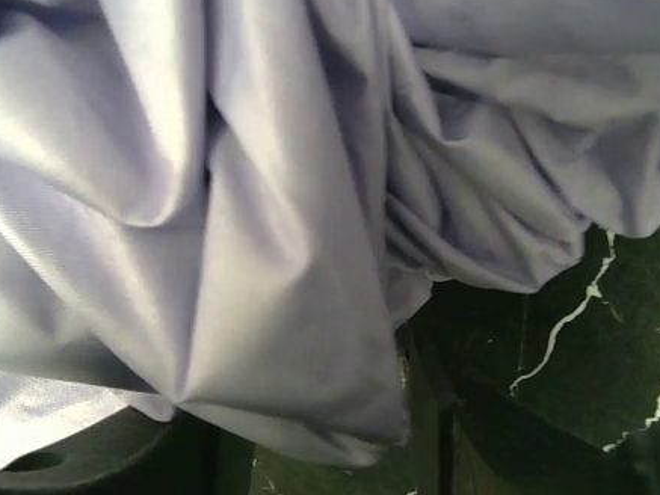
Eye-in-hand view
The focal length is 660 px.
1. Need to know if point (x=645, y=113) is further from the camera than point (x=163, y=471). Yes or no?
Yes
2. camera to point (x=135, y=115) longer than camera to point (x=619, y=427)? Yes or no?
No
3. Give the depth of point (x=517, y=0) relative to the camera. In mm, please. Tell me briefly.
It's about 94 mm away.
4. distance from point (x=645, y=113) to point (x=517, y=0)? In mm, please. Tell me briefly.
About 31 mm, straight-line.
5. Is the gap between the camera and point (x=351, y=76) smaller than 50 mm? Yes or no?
No
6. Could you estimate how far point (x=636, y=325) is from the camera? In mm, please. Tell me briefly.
Depth: 137 mm.
